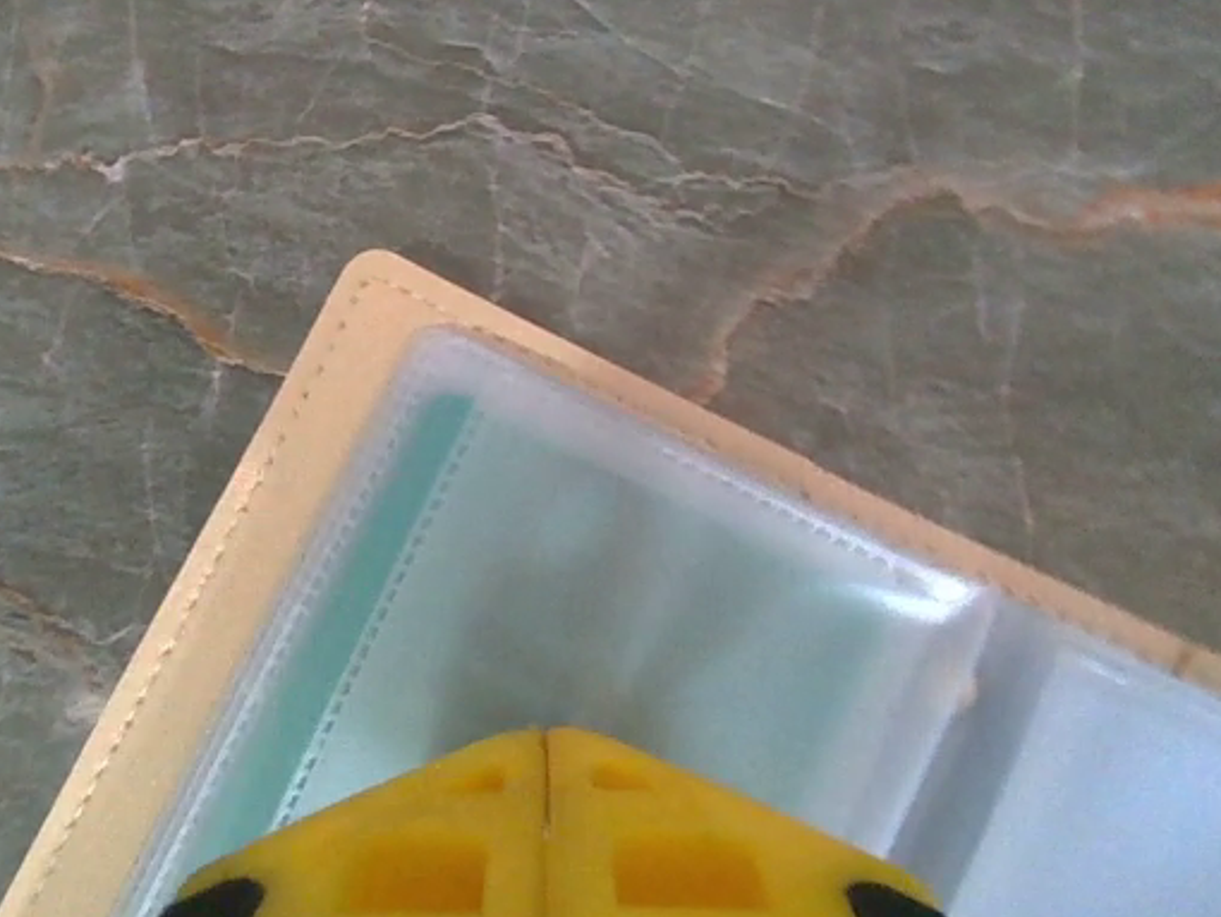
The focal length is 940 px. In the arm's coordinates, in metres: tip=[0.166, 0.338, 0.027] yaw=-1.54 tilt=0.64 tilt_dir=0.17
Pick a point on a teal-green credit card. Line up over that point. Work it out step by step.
Teal-green credit card: at (338, 652)
Where the gripper would land: (566, 756)
Error right in the image ≈ -0.027 m
Error up in the image ≈ 0.011 m
Image right, in the arm's axes = (cos(yaw), sin(yaw)) = (cos(-1.54), sin(-1.54)) = (0.031, -1.000)
Image up, in the arm's axes = (-sin(yaw), cos(yaw)) = (1.000, 0.031)
Move = error right × image right + error up × image up = -0.027 × (0.031, -1.000) + 0.011 × (1.000, 0.031) = (0.010, 0.027) m
New position = tip + move = (0.166, 0.338) + (0.010, 0.027) = (0.176, 0.365) m
Length of the move = √(0.010² + 0.027²) = 0.029 m
Lined up before moving (within 0.02 m)? 0.029 ≥ 0.02, so no
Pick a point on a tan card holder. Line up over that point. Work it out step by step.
Tan card holder: at (228, 578)
Where the gripper would land: (566, 756)
Error right in the image ≈ -0.040 m
Error up in the image ≈ 0.019 m
Image right, in the arm's axes = (cos(yaw), sin(yaw)) = (cos(-1.54), sin(-1.54)) = (0.031, -1.000)
Image up, in the arm's axes = (-sin(yaw), cos(yaw)) = (1.000, 0.031)
Move = error right × image right + error up × image up = -0.040 × (0.031, -1.000) + 0.019 × (1.000, 0.031) = (0.018, 0.041) m
New position = tip + move = (0.166, 0.338) + (0.018, 0.041) = (0.184, 0.379) m
Length of the move = √(0.018² + 0.041²) = 0.045 m
Lined up before moving (within 0.02 m)? 0.045 ≥ 0.02, so no
